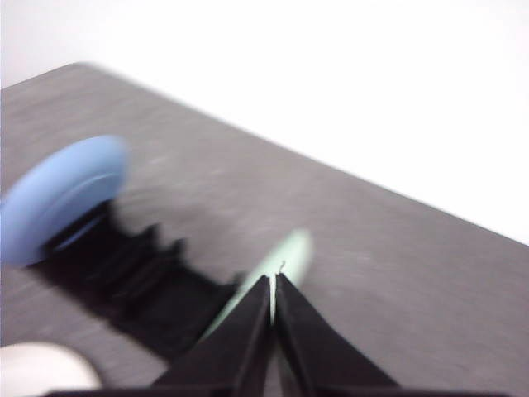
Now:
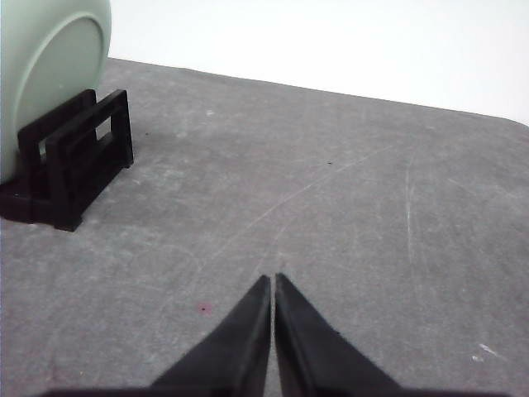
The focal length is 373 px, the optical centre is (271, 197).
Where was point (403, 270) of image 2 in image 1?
out of view
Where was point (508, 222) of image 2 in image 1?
out of view
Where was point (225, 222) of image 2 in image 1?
out of view
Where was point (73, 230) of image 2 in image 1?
out of view
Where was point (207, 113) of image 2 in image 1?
[365, 260]
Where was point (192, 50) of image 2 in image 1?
[365, 162]
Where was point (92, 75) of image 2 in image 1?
hidden
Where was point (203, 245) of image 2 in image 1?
out of view
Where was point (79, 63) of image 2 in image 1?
hidden
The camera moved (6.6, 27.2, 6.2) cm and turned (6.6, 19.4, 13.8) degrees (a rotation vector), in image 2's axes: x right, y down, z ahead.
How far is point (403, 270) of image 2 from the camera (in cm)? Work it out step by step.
In image 1: out of view, so can't triangulate
Estimated depth ≈ 30.9 cm
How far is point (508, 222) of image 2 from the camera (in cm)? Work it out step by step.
In image 1: out of view, so can't triangulate
Estimated depth ≈ 39.0 cm
